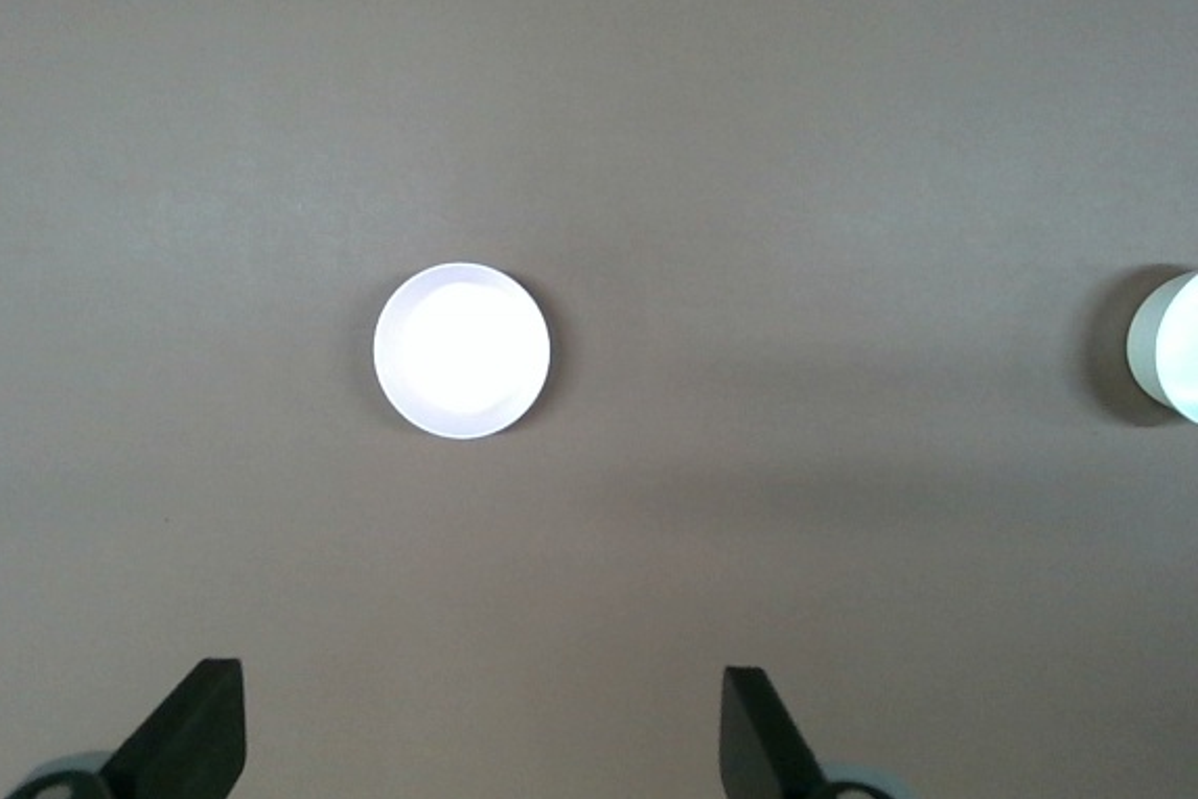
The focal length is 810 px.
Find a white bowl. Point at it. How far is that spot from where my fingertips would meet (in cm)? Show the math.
Where the fingertips would meet: at (484, 712), depth ≈ 16.4 cm
White bowl: at (461, 333), depth ≈ 58.6 cm
Forward = object depth - fingertip depth = 58.6 - 16.4 = 42.2 cm
Right of the fingertips ≈ -4.3 cm
Down from the fingertips ≈ -11.5 cm
Distance = sqrt(forward^2 + right^2 + down^2) = sqrt(42.2^2 + (-4.3)^2 + (-11.5)^2) = 43.9 cm
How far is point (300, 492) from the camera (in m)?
0.604
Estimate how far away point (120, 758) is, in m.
0.116
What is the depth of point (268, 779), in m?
0.632
